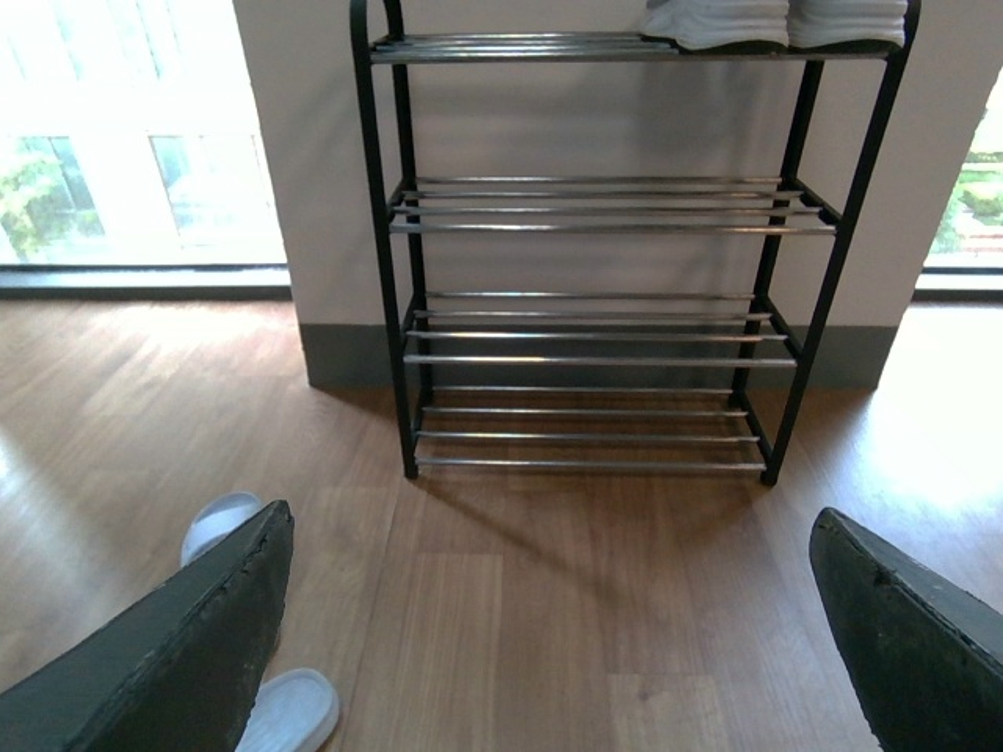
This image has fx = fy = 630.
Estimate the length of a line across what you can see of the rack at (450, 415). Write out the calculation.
Actual size: about 49.8 cm
Edges: (376, 242), (850, 242)
Size in the image = 850 - 376 = 474 px
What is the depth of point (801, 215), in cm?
80.5
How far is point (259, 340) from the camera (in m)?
1.151
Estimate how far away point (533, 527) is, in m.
0.765
